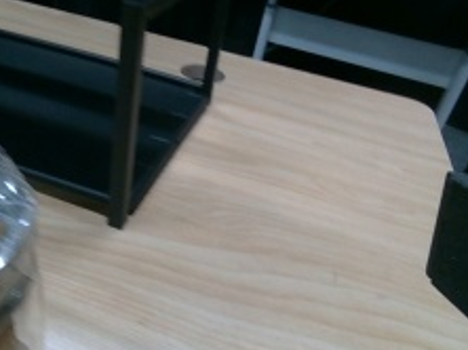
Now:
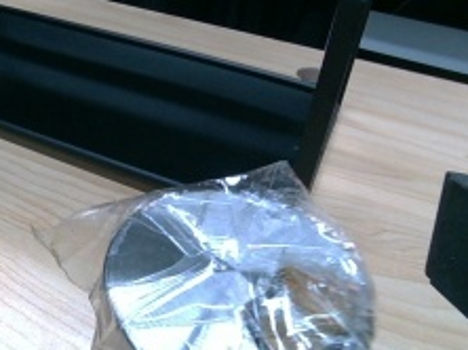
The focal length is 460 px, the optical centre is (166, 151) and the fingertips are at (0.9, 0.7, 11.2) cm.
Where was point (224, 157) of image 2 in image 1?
[91, 149]
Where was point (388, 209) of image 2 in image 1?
[227, 190]
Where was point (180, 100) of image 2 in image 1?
[60, 96]
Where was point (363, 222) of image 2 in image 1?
[200, 201]
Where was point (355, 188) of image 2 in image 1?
[202, 172]
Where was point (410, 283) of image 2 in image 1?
[226, 252]
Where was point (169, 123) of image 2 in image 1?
[45, 118]
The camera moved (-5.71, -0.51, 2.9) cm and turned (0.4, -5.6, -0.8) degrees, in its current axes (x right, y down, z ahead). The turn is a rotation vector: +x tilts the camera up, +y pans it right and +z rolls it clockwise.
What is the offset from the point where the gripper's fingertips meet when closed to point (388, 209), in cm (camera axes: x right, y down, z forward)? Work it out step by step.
Match in image 1: (227, 190)
Lens distortion: small
Without the rotation = (227, 190) rotated by (-0.4, 5.6, 0.8) degrees = (273, 195)
Shift in x = 273 − 388 = -115 px
Pixels from centre = 273 − 166 = 107 px
Depth = (focal length × move right − pixels from centre × move ahead) / shift = (460 × (-5.71) − 107 × 2.9) / (-115) = (-2626.6 − 310.3) / (-115) = -2936.9 / (-115) = 25.5 cm
Right of the camera = (x − centre x) × depth / focal length = (388 − 166) × 25.5 / 460 = 12.3 cm
Down from the camera = (y − centre y) × depth / focal length = (209 − 151) × 25.5 / 460 = 3.2 cm
Offset = (right, down, depth) − fingertips = (12.3, 3.2, 25.5) − (0.9, 0.7, 11.2) = (11.4, 2.5, 14.3) cm
Is that point where the fingertips would close? no
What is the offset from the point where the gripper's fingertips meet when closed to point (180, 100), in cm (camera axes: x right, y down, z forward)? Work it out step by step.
Match in image 1: (60, 96)
Lens distortion: small
Without the rotation = (60, 96) rotated by (-0.4, 5.6, 0.8) degrees = (107, 99)
Shift in x = 107 − 180 = -73 px
Pixels from centre = 107 − 166 = -59 px
Depth = (focal length × move right − pixels from centre × move ahead) / shift = (460 × (-5.71) − (-59) × 2.9) / (-73) = (-2626.6 − (-171.1)) / (-73) = -2455.5 / (-73) = 33.6 cm
Right of the camera = (x − centre x) × depth / focal length = (180 − 166) × 33.6 / 460 = 1.0 cm
Down from the camera = (y − centre y) × depth / focal length = (100 − 151) × 33.6 / 460 = -3.7 cm
Offset = (right, down, depth) − fingertips = (1.0, -3.7, 33.6) − (0.9, 0.7, 11.2) = (0.1, -4.4, 22.4) cm
Is that point where the fingertips would close? no
